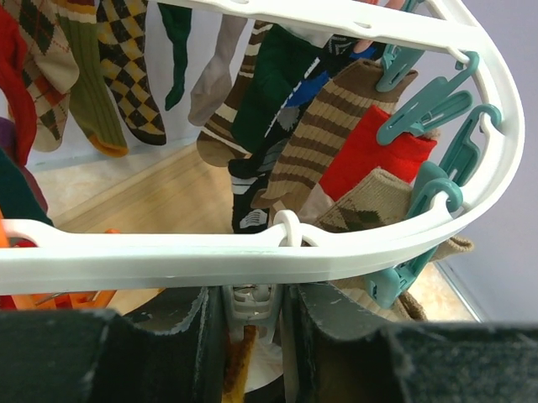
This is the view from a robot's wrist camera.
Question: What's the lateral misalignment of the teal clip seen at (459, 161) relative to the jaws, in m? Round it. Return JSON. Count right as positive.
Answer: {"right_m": 0.09}

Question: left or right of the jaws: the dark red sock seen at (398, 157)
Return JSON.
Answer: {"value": "right"}

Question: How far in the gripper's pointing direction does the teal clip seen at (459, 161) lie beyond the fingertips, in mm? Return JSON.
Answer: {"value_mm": 32}

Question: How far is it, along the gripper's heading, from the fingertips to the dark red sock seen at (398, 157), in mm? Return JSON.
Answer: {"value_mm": 94}

